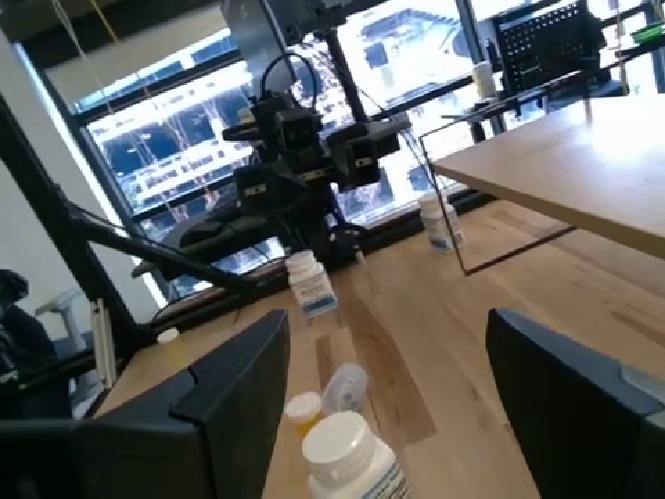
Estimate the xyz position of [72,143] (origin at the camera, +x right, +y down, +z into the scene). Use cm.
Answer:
(-146.9, -60.1, 258.5)

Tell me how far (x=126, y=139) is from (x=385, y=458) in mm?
2832

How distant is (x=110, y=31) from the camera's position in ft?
8.168

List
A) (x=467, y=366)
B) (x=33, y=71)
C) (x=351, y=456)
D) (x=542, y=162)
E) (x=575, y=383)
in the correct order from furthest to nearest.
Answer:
(x=33, y=71)
(x=467, y=366)
(x=542, y=162)
(x=351, y=456)
(x=575, y=383)

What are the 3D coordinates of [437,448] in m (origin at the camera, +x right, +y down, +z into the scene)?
(0.077, 0.146, 0.324)

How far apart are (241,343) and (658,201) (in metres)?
0.228

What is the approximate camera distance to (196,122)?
269.5cm

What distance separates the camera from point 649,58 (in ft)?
7.094

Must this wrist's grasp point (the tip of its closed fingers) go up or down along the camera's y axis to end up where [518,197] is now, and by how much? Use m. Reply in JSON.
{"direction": "up", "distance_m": 0.056}

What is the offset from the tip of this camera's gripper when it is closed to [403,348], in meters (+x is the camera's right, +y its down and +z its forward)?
(0.059, 0.084, 0.351)

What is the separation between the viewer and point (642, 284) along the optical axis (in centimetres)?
40.0

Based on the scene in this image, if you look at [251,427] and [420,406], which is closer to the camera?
[251,427]

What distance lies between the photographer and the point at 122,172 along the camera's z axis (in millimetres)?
2721

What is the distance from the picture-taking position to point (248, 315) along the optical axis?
0.726 metres

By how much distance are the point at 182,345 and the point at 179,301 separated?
6.26 inches

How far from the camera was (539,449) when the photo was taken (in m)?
0.081

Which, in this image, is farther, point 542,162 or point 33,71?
point 33,71

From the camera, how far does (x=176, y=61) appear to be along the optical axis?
8.521ft

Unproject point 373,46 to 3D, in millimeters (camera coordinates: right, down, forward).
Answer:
(242, -1190, 2610)

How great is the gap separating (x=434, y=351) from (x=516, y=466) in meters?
0.156

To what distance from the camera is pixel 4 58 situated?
2389 millimetres

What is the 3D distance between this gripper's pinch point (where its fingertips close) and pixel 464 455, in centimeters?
24.8

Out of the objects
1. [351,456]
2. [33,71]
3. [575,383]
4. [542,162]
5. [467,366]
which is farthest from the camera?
[33,71]

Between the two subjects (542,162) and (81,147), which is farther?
(81,147)

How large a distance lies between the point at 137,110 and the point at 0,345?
7.154 feet

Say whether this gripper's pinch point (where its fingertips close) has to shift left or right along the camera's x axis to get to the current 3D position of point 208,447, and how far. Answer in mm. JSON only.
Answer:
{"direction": "left", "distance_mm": 32}
